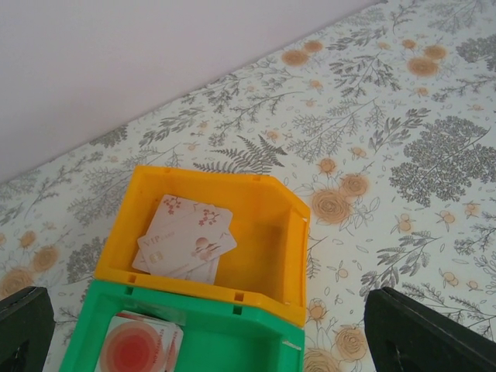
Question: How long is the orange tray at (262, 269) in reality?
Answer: roughly 18.0 centimeters

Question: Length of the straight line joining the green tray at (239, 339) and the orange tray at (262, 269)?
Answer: roughly 7.2 centimeters

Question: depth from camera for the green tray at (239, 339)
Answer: roughly 31.1 centimeters

